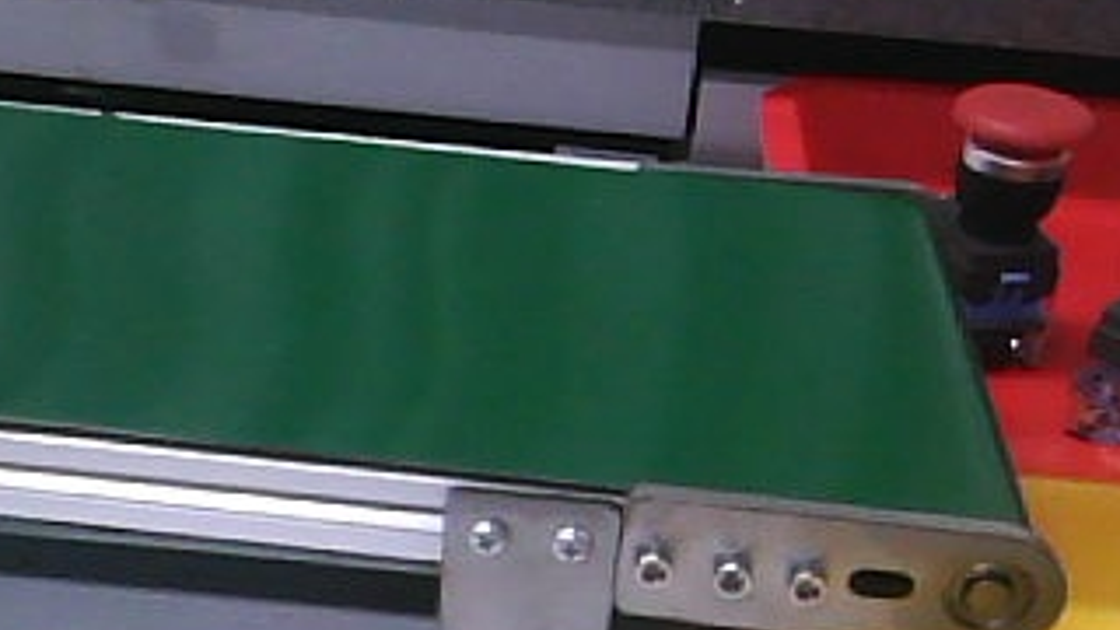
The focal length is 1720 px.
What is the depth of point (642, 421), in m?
0.342
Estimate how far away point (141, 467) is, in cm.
32.7
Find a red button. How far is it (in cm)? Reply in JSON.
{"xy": [1027, 120], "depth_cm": 47.1}
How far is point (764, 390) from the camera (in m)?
0.355
